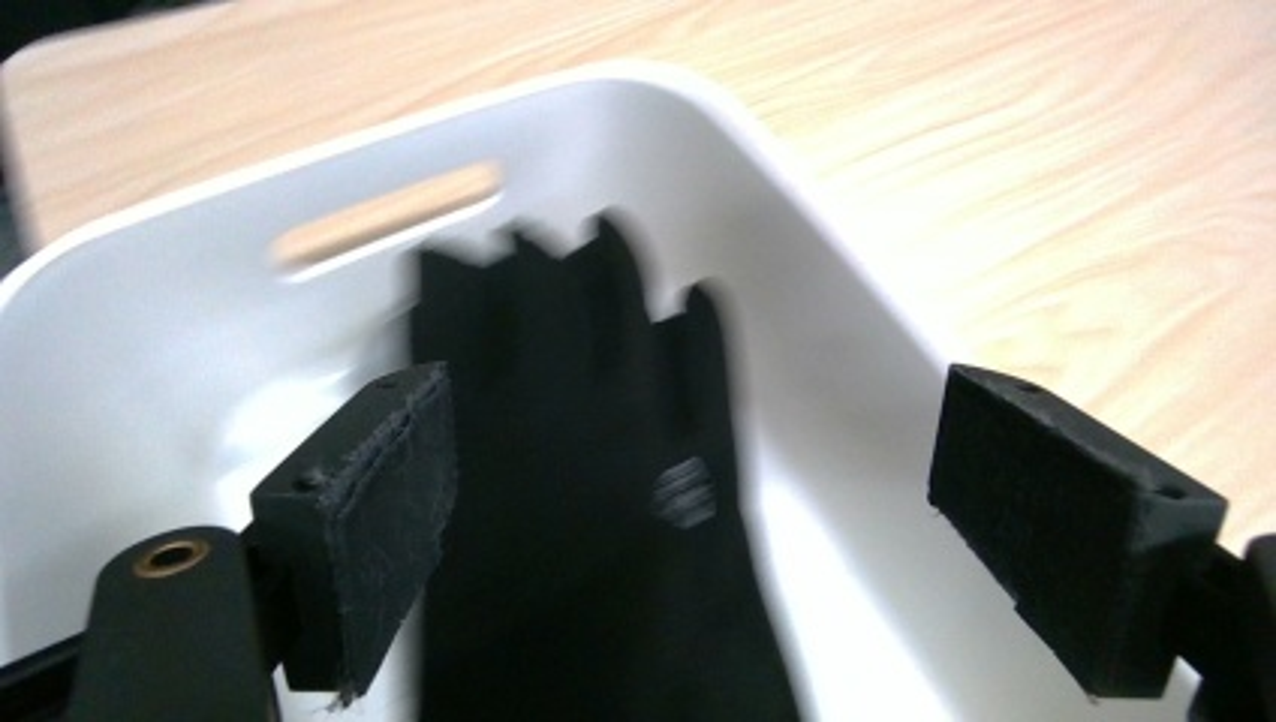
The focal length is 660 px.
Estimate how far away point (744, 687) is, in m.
0.194
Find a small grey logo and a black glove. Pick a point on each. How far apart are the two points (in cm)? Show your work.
Small grey logo: at (684, 503), depth ~ 20.9 cm
Black glove: at (597, 615), depth ~ 19.2 cm
Offset across the image ~ 3.9 cm
Depth offset = 20.9 - 19.2 = 1.7 cm
Total distance = sqrt(offset across the image**2 + depth offset**2) = sqrt(3.9**2 + 1.7**2) = 4.3 cm
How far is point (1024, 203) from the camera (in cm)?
32.2
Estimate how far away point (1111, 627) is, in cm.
6.9
